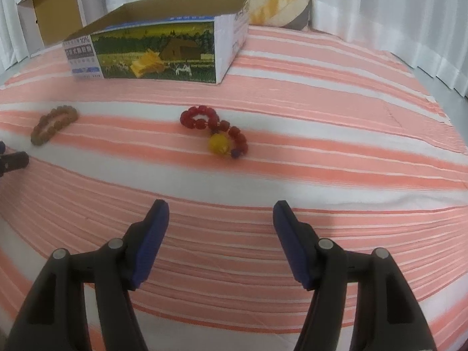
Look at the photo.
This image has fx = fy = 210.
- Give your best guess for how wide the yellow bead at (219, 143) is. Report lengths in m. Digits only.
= 0.017
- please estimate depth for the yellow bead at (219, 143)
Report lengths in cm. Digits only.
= 16.1
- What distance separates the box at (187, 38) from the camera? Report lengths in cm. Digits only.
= 20.2
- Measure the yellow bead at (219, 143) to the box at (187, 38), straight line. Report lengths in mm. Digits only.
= 129
